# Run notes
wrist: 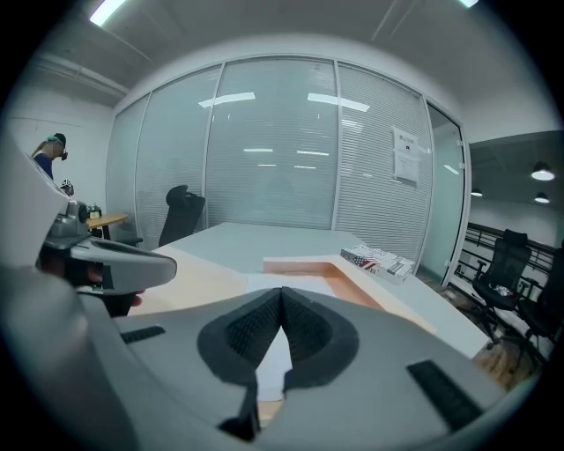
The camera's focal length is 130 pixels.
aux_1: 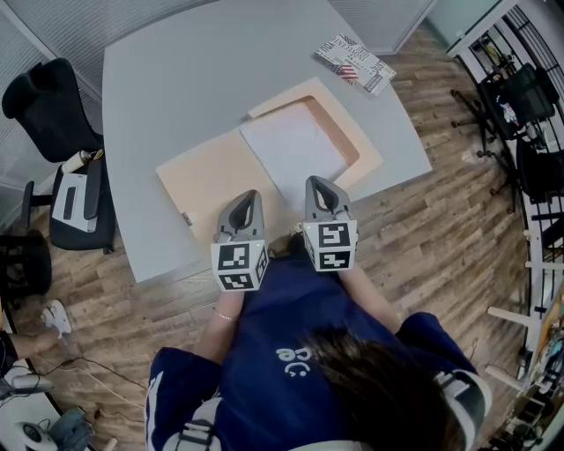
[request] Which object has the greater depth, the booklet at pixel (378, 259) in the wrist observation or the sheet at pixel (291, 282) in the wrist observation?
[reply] the booklet
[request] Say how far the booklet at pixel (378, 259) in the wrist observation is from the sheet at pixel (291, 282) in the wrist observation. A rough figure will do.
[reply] roughly 33 cm
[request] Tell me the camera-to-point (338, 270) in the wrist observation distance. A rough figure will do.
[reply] roughly 31 cm
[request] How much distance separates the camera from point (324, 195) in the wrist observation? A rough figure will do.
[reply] roughly 98 cm
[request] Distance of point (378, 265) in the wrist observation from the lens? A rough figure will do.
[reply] roughly 37 cm
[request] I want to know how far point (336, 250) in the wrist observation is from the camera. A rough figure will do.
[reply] roughly 59 cm
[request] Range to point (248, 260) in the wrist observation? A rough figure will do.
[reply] roughly 44 cm
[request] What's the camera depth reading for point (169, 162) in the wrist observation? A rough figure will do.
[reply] roughly 100 cm
